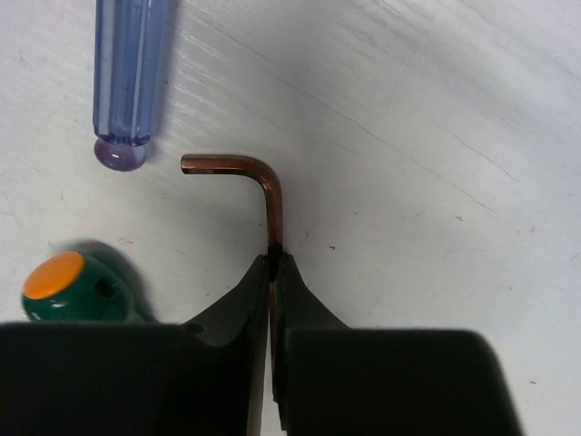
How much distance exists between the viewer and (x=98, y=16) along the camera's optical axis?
0.312 ft

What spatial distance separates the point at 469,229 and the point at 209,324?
0.354 ft

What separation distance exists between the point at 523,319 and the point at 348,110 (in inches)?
5.19

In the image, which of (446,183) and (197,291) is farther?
(197,291)

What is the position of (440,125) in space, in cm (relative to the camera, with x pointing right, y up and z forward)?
(4.9, 3.2, 11.5)

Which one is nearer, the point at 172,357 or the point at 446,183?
the point at 172,357

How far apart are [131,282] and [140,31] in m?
0.102

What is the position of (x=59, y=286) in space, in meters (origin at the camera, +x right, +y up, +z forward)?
(-0.080, -0.022, 0.122)

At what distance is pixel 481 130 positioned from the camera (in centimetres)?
11.6

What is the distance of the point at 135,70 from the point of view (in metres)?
0.099

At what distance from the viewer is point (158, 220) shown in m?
0.136

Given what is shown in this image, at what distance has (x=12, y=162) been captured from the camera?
12.4 centimetres

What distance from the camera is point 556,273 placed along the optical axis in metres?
0.149

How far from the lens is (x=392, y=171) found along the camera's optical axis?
0.124 m

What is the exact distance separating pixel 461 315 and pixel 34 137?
18.6 centimetres

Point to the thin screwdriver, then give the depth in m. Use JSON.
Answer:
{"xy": [132, 54], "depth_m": 0.097}

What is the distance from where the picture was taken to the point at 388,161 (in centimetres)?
12.2

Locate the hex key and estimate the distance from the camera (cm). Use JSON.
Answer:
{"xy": [270, 194], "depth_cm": 12.9}

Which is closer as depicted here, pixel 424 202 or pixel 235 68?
pixel 235 68
